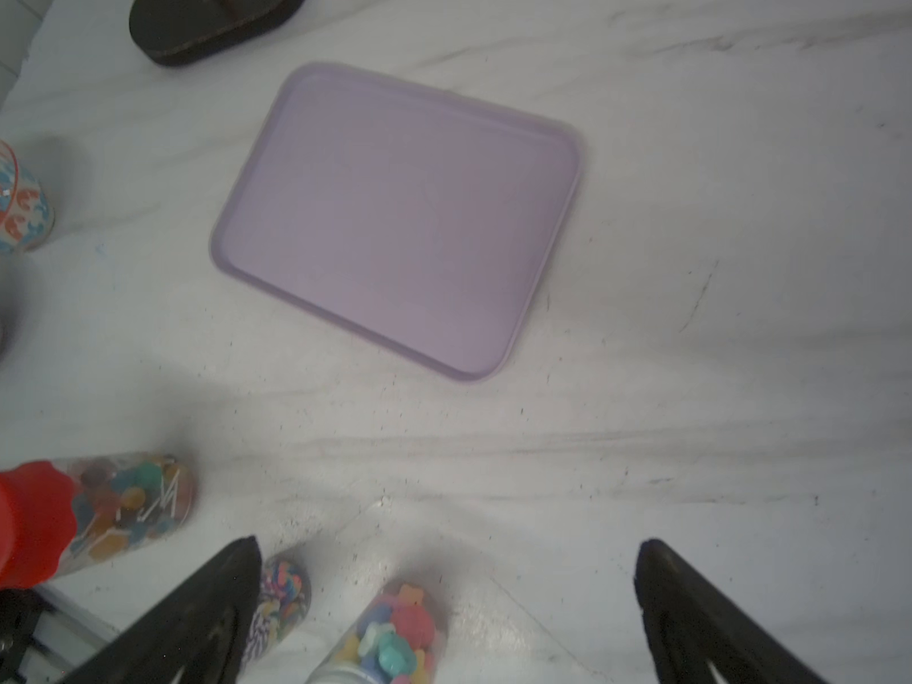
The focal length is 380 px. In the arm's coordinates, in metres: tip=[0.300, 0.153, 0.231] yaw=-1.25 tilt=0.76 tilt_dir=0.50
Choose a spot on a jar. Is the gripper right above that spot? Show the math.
Jar: pixel (34, 521)
Spot straight below the gripper: (492, 491)
Error right in the image ≈ -0.269 m
Error up in the image ≈ -0.014 m
Image right, in the arm's axes = (cos(yaw), sin(yaw)) = (cos(-1.25), sin(-1.25)) = (0.315, -0.949)
Image up, in the arm's axes = (-sin(yaw), cos(yaw)) = (0.949, 0.315)
Move = error right × image right + error up × image up = -0.269 × (0.315, -0.949) + (-0.014) × (0.949, 0.315) = (-0.098, 0.251) m
New position = tip + move = (0.300, 0.153) + (-0.098, 0.251) = (0.202, 0.404) m
Distance to move = √((-0.098)² + 0.251²) = 0.269 m
Lined up (within 0.02 m)? 0.269 ≥ 0.02, so no
